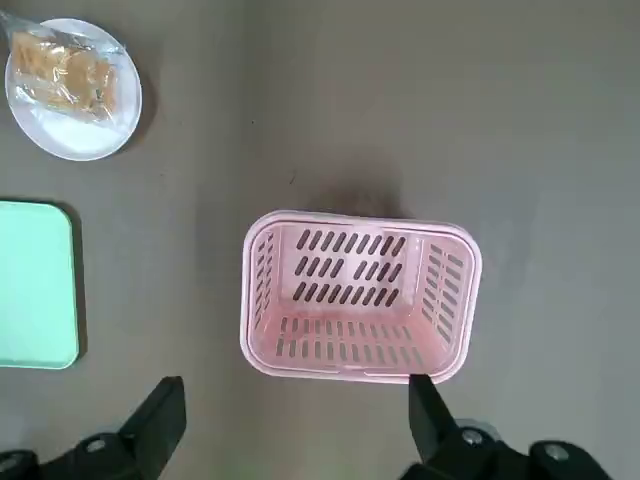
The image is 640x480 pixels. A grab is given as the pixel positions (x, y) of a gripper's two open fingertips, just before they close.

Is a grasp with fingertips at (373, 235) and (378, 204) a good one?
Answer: Yes

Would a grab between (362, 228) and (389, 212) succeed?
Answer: No

